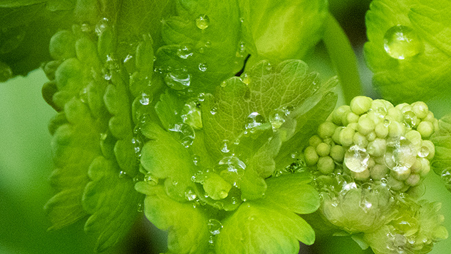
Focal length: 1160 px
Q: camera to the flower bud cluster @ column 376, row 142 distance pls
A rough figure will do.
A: Roughly 10 cm
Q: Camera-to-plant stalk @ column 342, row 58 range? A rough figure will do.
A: Roughly 12 cm
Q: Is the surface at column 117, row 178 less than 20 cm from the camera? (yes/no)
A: Yes
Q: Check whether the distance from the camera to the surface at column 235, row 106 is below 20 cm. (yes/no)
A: Yes
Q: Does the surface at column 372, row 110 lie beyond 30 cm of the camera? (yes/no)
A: No
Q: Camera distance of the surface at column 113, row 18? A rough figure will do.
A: Roughly 10 cm
